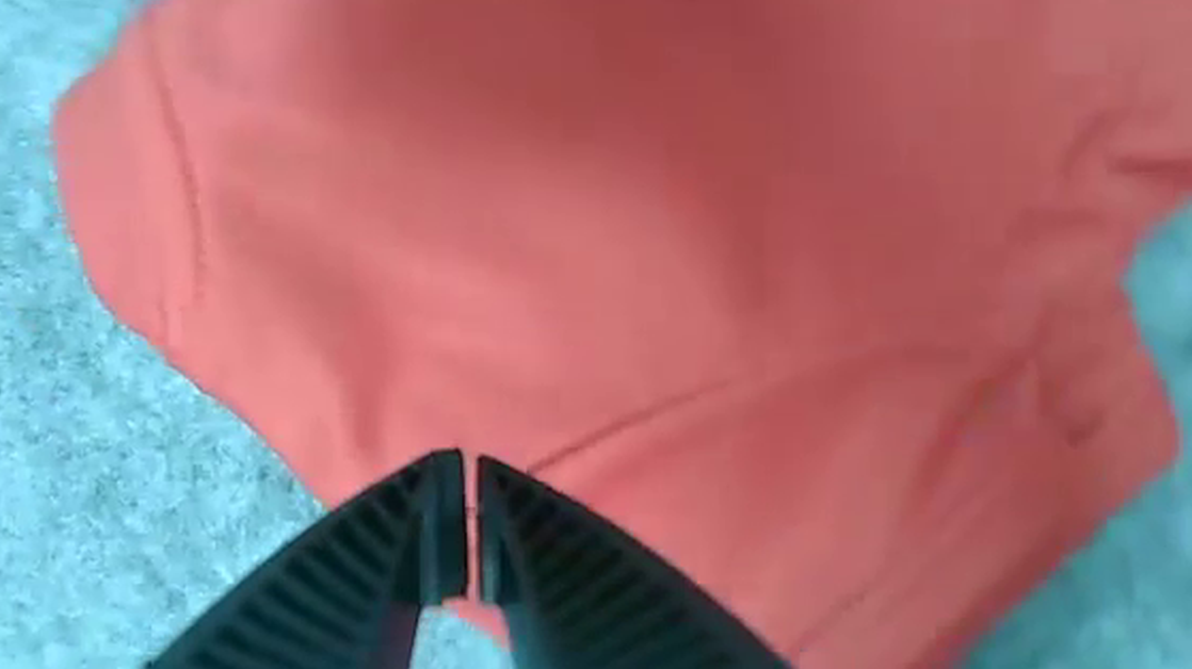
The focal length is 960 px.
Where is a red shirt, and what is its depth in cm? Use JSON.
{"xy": [655, 207], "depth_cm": 17.9}
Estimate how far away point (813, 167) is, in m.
0.177
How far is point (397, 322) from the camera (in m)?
0.190
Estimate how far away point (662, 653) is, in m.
0.092
